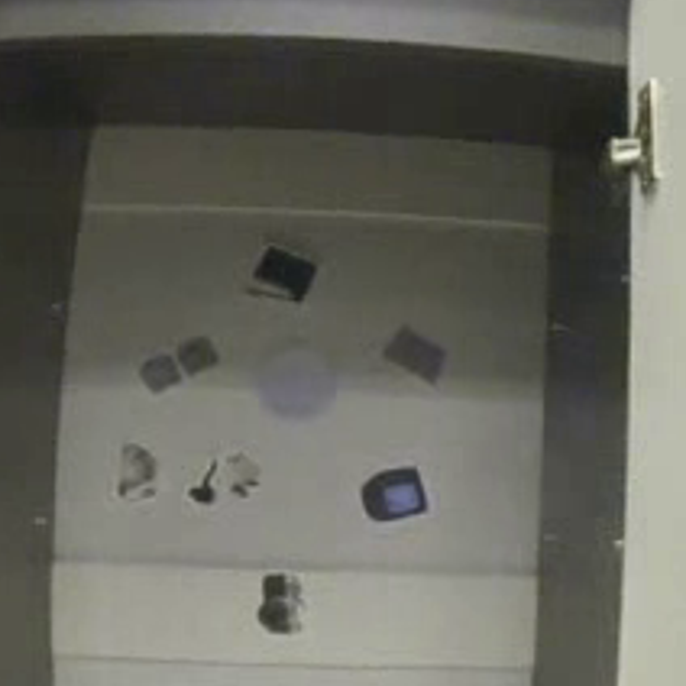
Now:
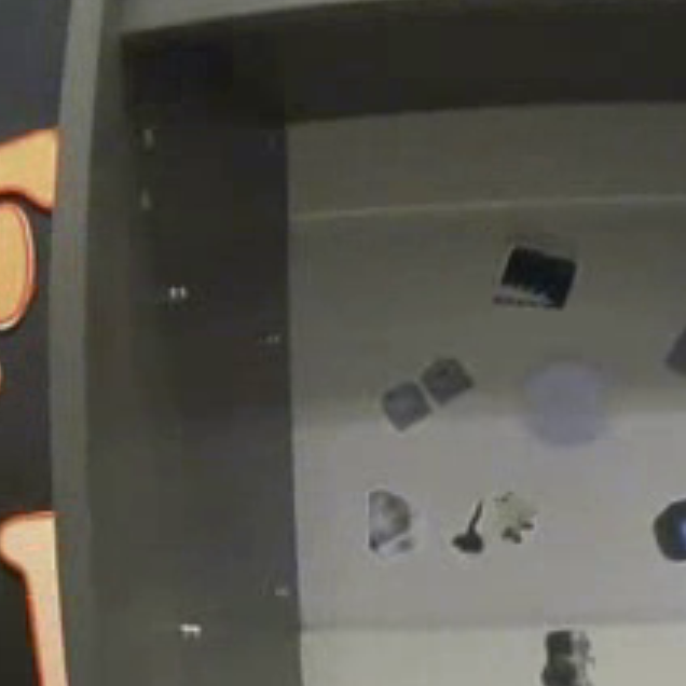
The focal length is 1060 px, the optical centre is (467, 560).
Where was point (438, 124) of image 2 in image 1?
[220, 140]
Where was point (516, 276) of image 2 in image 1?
[266, 272]
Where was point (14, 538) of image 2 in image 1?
out of view
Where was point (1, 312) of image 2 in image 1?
out of view
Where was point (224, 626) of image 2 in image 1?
out of view
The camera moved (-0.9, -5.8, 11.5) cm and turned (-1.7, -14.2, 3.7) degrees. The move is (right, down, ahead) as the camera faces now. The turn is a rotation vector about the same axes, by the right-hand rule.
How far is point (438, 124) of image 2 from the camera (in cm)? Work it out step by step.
In image 1: (220, 140)
Lens distortion: too large to triangulate
Depth by eye ≈ 66.4 cm
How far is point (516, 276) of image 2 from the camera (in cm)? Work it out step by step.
In image 1: (266, 272)
Lens distortion: too large to triangulate
Depth by eye ≈ 66.5 cm
